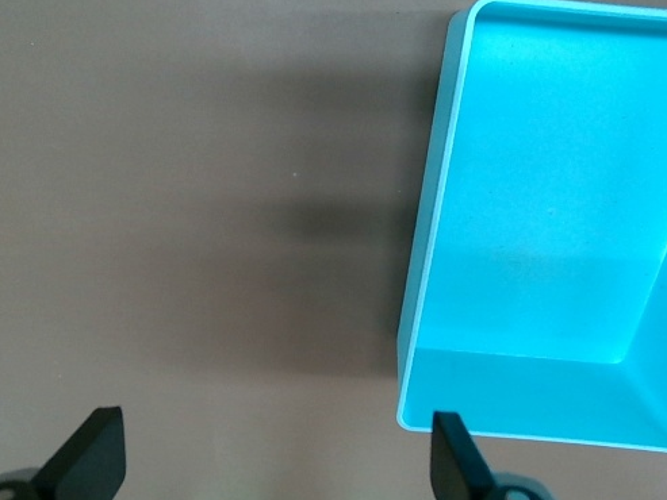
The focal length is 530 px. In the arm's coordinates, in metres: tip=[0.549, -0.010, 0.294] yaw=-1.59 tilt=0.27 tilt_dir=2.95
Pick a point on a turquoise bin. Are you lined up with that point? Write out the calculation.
Turquoise bin: at (574, 312)
Spot straight below the gripper: (316, 172)
Offset right in the picture: about 0.235 m
Offset up in the picture: about -0.134 m
Picture right, in the arm's axes = (cos(yaw), sin(yaw)) = (cos(-1.59), sin(-1.59)) = (-0.019, -1.000)
Picture up, in the arm's axes = (-sin(yaw), cos(yaw)) = (1.000, -0.019)
Move = offset right * picture right + offset up * picture up = 0.235 * (-0.019, -1.000) + (-0.134) * (1.000, -0.019) = (-0.138, -0.232) m
Goal = tip + move = (0.549, -0.010) + (-0.138, -0.232) = (0.411, -0.242) m
Distance to move = sqrt((-0.138)^2 + (-0.232)^2) = 0.270 m
Lined up (within 0.02 m)? 0.270 >= 0.02, so no
